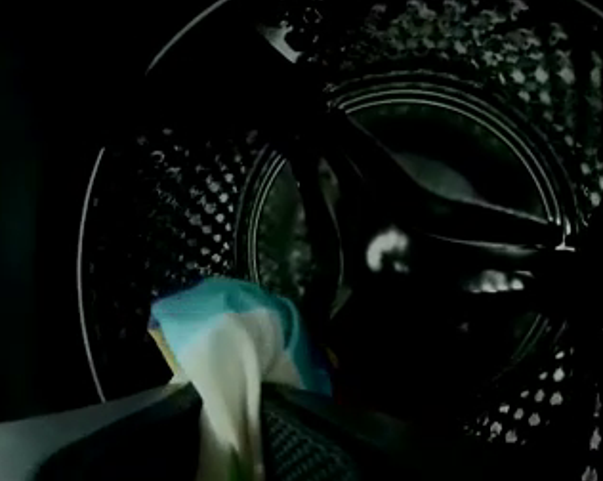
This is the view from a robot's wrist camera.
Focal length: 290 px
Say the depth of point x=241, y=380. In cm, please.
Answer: about 9.2 centimeters
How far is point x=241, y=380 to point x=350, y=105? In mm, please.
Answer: about 429 millimeters
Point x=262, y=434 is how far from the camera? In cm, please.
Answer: about 8.9 centimeters
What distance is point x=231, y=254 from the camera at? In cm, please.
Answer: about 49.9 centimeters
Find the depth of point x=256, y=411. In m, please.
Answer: about 0.091 meters
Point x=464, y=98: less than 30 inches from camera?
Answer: yes
